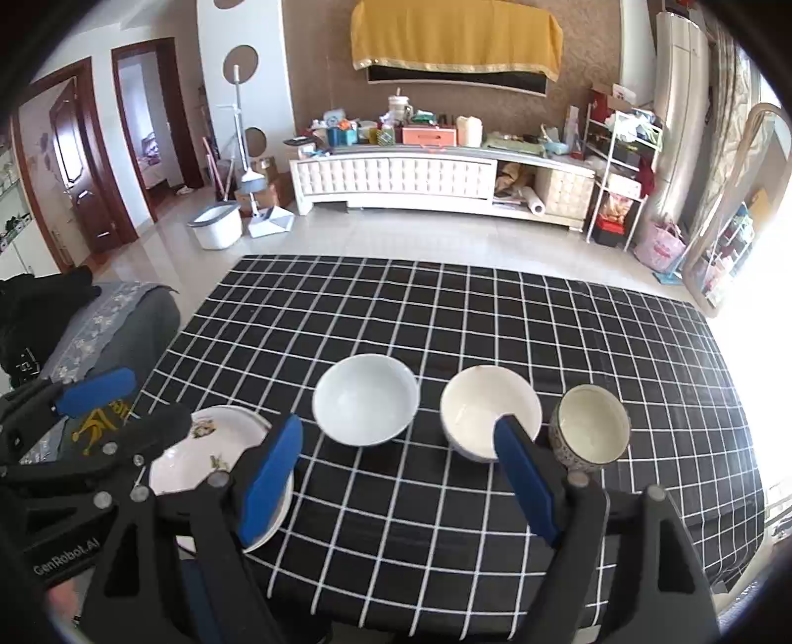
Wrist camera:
The estimated width of the white bowl at (367, 397) is 115 mm.
Along the camera's viewing axis, the white bowl at (367, 397) is 354 mm out.
